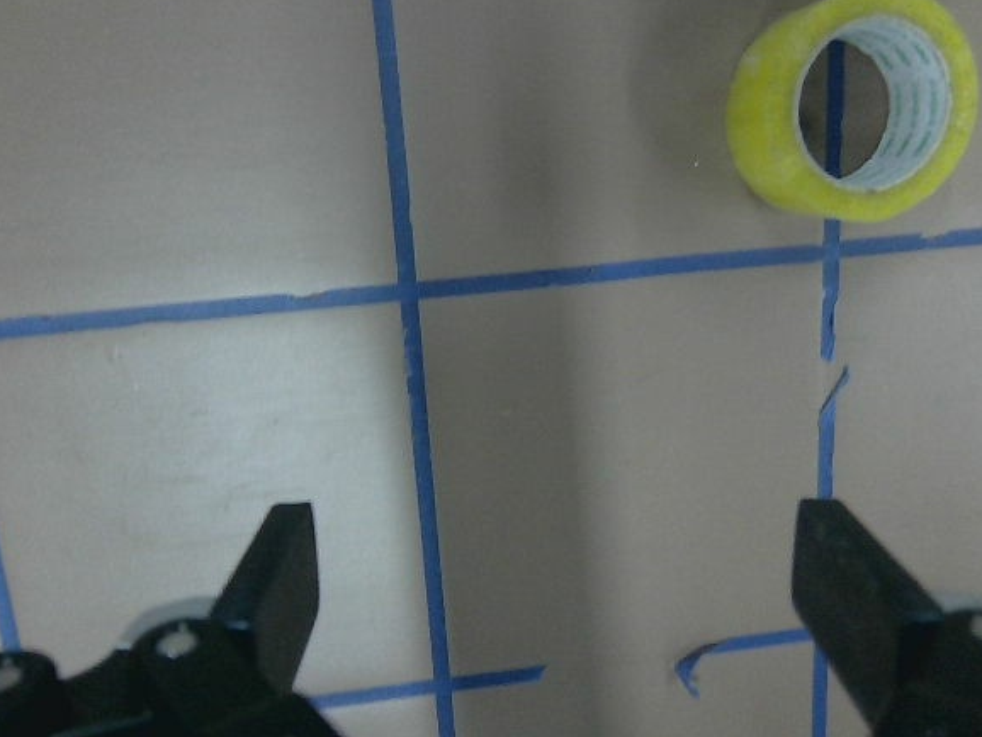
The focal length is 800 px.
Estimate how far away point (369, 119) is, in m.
0.410
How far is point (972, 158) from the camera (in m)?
0.452
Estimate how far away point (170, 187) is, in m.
0.407
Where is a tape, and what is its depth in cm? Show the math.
Position in the image: (896, 24)
Edge pixels: (728, 103), (977, 103)
Span in pixels = 977 - 728 = 249 px
True span ≈ 12.1 cm
Distance from the camera = focal length × true span / span in pixels = 800 × 12.1 / 249 = 38.9 cm
